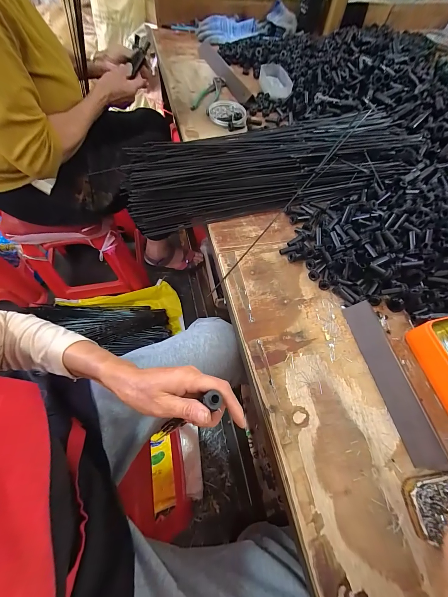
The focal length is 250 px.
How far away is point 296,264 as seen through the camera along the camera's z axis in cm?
44.0

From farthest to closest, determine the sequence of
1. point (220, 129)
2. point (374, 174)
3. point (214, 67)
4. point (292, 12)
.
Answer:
point (292, 12) → point (214, 67) → point (220, 129) → point (374, 174)

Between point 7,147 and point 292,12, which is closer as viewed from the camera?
point 7,147

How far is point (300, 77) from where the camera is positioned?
2.182 ft

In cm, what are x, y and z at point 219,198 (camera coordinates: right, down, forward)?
(-0.8, -18.5, 47.0)

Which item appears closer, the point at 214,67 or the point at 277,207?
the point at 277,207

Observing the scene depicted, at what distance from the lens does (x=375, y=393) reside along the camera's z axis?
34.8 centimetres

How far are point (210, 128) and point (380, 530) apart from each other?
77.6 centimetres

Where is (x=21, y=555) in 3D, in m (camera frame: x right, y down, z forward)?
(-0.149, 0.189, 0.192)

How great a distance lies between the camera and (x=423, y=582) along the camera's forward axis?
0.863 feet

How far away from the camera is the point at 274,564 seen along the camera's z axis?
0.364 m

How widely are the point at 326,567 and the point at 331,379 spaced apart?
0.645 ft

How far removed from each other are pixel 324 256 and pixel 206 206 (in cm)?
23.1

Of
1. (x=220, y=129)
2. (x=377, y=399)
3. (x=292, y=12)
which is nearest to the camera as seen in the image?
(x=377, y=399)

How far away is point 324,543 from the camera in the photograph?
275 mm

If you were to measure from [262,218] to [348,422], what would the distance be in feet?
1.192

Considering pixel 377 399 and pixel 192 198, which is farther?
pixel 192 198

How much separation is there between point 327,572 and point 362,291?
0.352 metres

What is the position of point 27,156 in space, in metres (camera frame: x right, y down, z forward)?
(-0.387, -0.281, 0.512)

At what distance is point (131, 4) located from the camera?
1438 mm

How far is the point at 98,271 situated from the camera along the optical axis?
5.062 feet

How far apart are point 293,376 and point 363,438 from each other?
11.3 cm

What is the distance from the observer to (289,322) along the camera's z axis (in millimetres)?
391
